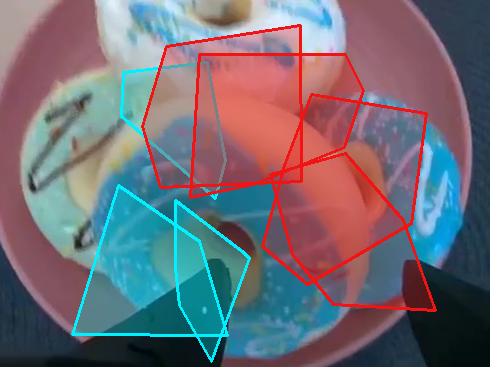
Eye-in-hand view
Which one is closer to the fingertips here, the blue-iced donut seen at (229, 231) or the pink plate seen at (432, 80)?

blue-iced donut

